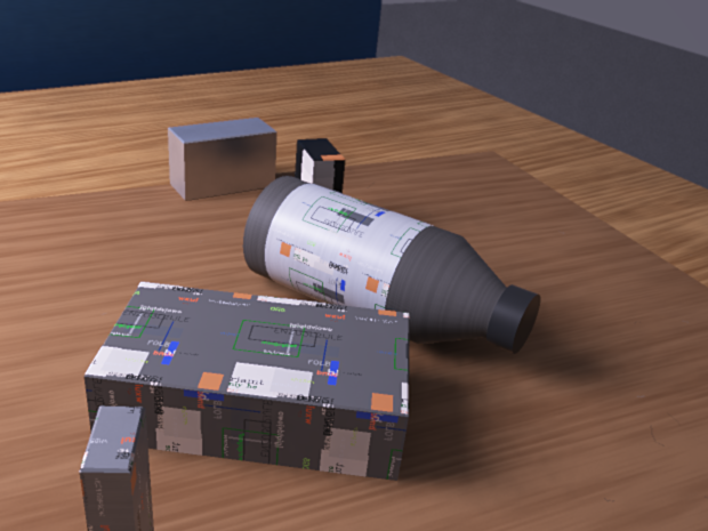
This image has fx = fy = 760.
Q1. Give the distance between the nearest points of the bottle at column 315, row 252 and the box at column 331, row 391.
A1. approximately 8 millimetres

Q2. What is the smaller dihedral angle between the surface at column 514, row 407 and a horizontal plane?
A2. approximately 0 degrees

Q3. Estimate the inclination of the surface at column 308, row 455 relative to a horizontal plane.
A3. approximately 90 degrees

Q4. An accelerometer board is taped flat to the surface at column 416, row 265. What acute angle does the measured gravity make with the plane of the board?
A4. approximately 46 degrees

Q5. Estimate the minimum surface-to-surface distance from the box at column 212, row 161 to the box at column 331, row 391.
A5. approximately 163 millimetres

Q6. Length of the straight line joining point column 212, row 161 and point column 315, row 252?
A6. approximately 159 millimetres

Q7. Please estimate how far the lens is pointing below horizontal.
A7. approximately 29 degrees

